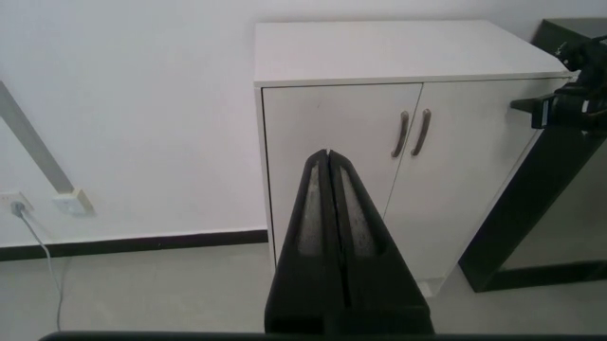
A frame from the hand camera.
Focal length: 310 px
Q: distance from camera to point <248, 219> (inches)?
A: Looks like 37.2 inches.
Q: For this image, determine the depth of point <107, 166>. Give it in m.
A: Maybe 0.754 metres.
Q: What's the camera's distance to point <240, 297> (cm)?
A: About 89.0 centimetres from the camera.
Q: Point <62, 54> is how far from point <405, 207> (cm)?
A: About 70.0 centimetres apart.
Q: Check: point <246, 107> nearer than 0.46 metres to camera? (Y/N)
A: N
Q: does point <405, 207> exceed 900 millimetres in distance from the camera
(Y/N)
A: N
